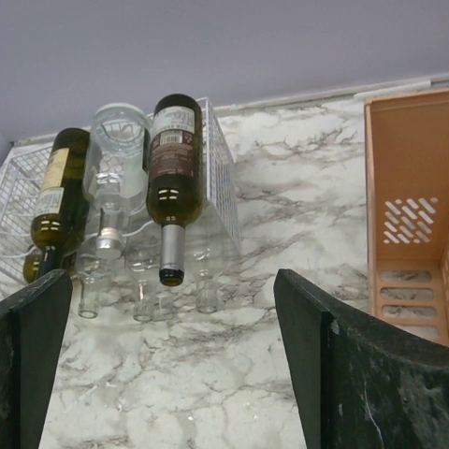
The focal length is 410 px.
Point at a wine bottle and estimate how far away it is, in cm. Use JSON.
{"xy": [63, 205], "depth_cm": 55.6}
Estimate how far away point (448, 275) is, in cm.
44.5
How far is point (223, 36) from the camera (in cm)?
70.8
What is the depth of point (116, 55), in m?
0.784
